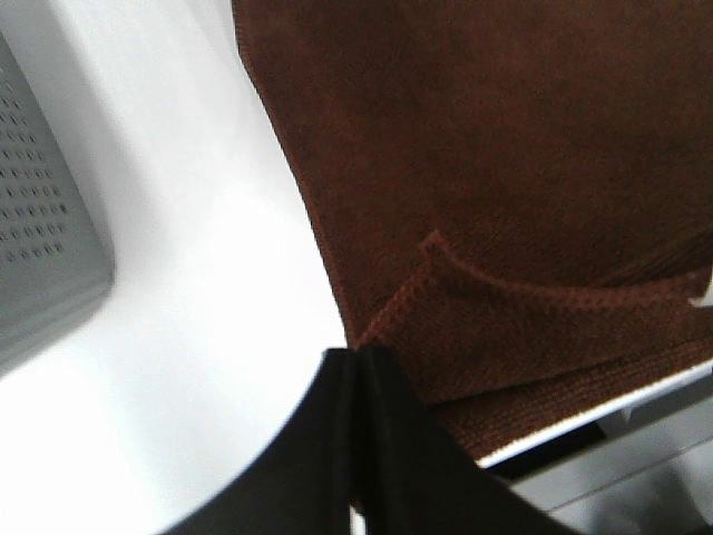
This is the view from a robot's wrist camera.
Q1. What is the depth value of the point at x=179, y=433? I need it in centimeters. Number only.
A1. 35.5

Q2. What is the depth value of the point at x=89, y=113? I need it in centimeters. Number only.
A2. 33.2

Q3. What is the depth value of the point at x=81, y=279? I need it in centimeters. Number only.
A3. 30.1

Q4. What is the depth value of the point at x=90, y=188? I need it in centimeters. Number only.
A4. 33.6

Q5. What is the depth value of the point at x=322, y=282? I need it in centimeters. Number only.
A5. 34.3

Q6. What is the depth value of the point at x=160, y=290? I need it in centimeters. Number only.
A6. 34.4

